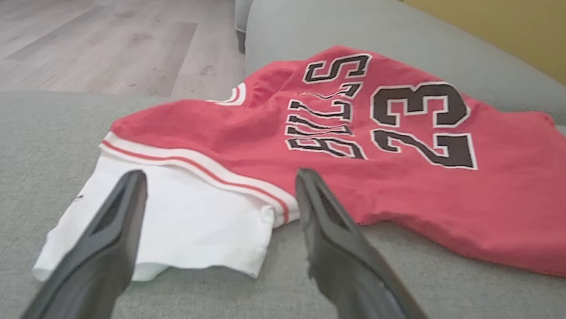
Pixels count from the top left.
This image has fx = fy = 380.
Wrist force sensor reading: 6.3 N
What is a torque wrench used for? It is used to tighten bolts or nuts to a specific torque.
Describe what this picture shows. A red and white basketball-style jersey with dark lettering lies on a grey fabric surface, with two dark gripper fingers in front of it.
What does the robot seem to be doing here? It seems to be getting ready to pick up or fold clothing.
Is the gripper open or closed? The gripper is open, with its fingers spread apart.
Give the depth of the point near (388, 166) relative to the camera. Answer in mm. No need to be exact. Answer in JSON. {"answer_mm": 301}
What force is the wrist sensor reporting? 6.3 N
